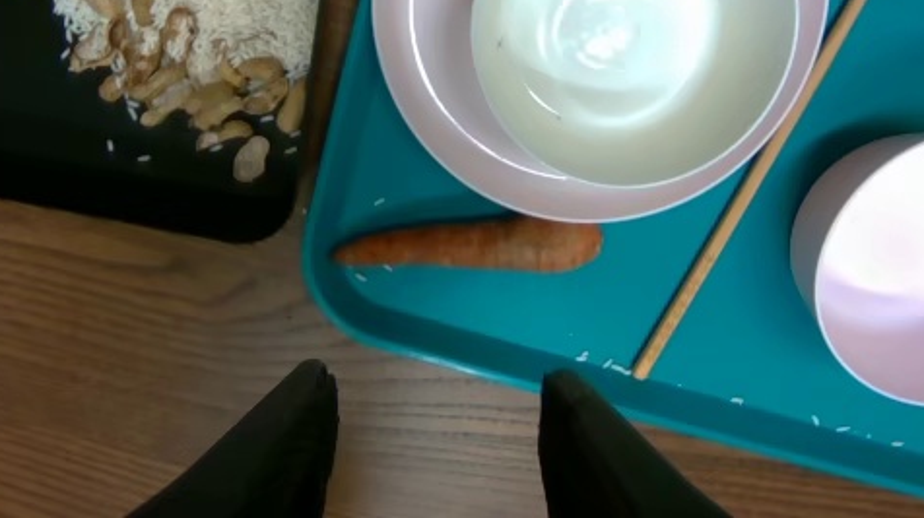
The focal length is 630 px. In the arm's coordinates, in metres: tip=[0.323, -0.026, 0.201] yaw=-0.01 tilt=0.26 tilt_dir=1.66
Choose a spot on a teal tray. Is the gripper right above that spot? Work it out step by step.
Teal tray: at (919, 78)
Going straight down, the gripper lands at: (450, 164)
Error right in the picture ≈ 0.210 m
Error up in the picture ≈ 0.040 m
Picture right, in the arm's axes = (cos(yaw), sin(yaw)) = (cos(-0.01), sin(-0.01)) = (1.000, -0.010)
Picture up, in the arm's axes = (-sin(yaw), cos(yaw)) = (0.010, 1.000)
Move = error right × picture right + error up × picture up = 0.210 × (1.000, -0.010) + 0.040 × (0.010, 1.000) = (0.210, 0.038) m
Target = tip + move = (0.323, -0.026) + (0.210, 0.038) = (0.533, 0.012) m
Distance to move = √(0.210² + 0.038²) = 0.213 m
Lined up (within 0.02 m)? 0.213 ≥ 0.02, so no
